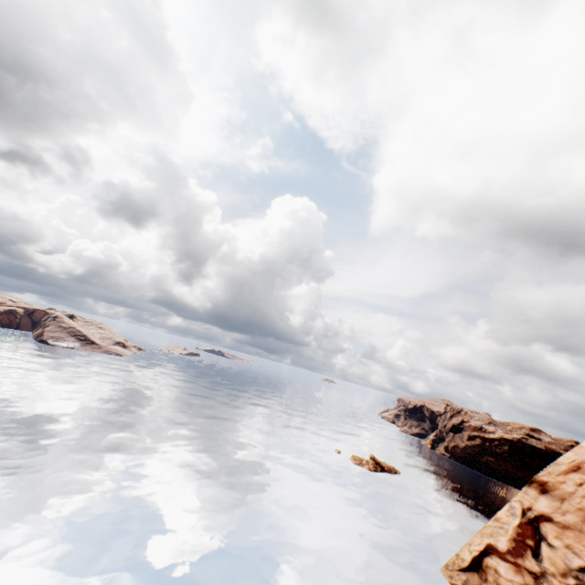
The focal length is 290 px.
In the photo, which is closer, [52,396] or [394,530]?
[394,530]

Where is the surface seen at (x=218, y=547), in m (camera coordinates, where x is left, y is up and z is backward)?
(6.55, -22.67, -26.05)

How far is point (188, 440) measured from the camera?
48.8 metres

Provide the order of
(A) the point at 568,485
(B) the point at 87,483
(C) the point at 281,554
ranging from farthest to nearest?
(A) the point at 568,485
(B) the point at 87,483
(C) the point at 281,554

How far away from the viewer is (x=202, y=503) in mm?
31984

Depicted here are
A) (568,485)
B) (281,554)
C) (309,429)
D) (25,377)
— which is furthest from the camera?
(309,429)

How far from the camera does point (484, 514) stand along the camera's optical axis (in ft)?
166

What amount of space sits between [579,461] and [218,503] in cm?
4159

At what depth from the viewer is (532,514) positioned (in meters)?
33.6

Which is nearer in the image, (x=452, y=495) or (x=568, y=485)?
(x=568, y=485)

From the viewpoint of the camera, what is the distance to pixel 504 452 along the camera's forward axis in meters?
74.1

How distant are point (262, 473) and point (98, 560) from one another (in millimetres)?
25317

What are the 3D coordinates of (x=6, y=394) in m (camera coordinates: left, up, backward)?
(46.78, -16.69, -47.91)

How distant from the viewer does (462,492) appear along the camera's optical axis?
5928cm

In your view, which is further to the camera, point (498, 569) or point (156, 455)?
point (156, 455)

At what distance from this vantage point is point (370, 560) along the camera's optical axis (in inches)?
1168

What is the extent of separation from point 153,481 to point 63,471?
29.9 feet

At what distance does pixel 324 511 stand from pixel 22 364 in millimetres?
74722

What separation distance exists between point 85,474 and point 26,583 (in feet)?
47.2

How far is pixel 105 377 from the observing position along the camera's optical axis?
75938 mm

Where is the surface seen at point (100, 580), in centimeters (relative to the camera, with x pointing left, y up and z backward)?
(1305, -1956, -1984)

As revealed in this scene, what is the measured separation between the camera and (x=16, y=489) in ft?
87.1

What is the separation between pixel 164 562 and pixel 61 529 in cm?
875
